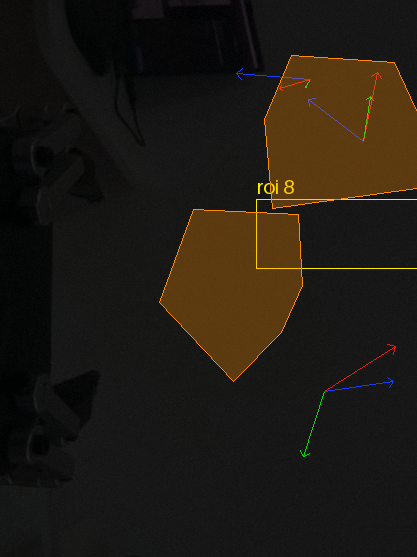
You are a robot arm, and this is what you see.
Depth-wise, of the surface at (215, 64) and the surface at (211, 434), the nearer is the surface at (211, 434).
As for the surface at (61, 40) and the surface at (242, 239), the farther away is the surface at (242, 239).
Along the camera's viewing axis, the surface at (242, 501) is 64.9 centimeters out.
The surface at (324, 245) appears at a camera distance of 73.9 centimeters.
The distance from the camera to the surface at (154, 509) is 65.1 centimeters.
